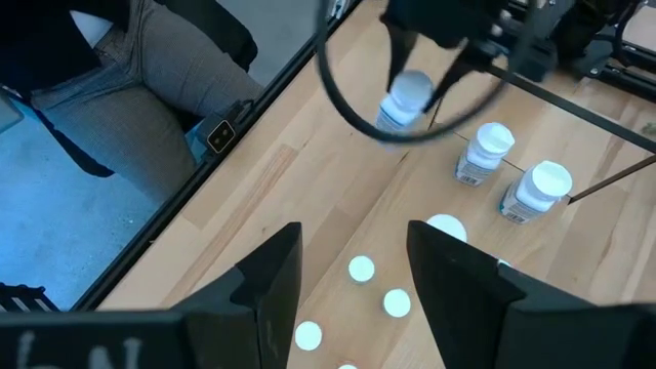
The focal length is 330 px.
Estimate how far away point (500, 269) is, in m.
0.07
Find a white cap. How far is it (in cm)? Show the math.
Position in the image: (445, 221)
Endpoints: (433, 216), (465, 232)
Size in the image = √((465 − 433)² + (232 − 216)²) = 36 px
Actual size ≈ 3.6 cm
Depth = focal length × actual size ÷ size in the image = 330 × 3.6 ÷ 36 = 33.0 cm
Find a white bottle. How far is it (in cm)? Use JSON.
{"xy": [493, 141], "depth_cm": 35.9}
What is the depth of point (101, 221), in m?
1.37
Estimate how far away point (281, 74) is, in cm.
57.4
